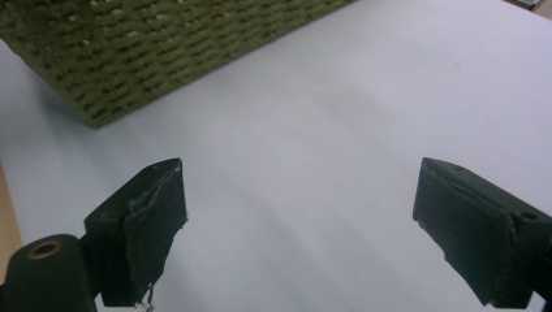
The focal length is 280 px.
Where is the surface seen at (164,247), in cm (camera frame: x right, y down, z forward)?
(-3.1, 2.6, 8.0)

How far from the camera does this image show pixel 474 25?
295 millimetres

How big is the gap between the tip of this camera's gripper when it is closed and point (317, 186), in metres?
0.09

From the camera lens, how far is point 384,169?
0.21 metres

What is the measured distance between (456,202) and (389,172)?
0.447ft

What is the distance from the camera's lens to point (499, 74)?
257mm

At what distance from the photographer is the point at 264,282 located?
0.560ft

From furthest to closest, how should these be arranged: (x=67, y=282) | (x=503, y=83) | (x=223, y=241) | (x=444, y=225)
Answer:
1. (x=503, y=83)
2. (x=223, y=241)
3. (x=444, y=225)
4. (x=67, y=282)

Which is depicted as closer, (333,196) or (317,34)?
(333,196)

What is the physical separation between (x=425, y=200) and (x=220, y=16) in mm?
218

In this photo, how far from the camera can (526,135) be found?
0.722 feet

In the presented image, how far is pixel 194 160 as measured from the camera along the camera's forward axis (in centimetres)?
22.2

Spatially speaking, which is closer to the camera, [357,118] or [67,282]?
[67,282]

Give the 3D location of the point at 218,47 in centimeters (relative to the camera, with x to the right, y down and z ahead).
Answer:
(-5.2, -9.9, 25.7)

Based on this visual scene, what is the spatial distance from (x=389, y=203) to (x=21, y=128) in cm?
31.8

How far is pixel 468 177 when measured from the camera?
0.08 metres

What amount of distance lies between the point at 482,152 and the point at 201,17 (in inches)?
9.58

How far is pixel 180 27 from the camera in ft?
0.73

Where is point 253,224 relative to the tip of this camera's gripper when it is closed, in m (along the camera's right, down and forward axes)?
(-0.024, 0.040, 0.079)

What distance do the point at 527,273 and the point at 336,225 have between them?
0.13 meters

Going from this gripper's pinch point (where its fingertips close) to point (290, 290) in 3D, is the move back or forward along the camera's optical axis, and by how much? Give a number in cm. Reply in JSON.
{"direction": "forward", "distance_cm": 5.5}

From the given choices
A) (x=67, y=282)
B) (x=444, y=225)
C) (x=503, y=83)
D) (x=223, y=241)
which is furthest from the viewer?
(x=503, y=83)

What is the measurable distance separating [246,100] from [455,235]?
0.666 feet

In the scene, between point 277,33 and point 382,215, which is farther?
point 277,33

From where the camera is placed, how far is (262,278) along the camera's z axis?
172 mm

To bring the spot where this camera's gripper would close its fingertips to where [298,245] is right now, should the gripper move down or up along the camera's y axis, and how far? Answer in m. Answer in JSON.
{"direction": "down", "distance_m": 0.051}

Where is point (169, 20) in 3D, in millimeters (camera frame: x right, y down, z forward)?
(-80, -103, 214)
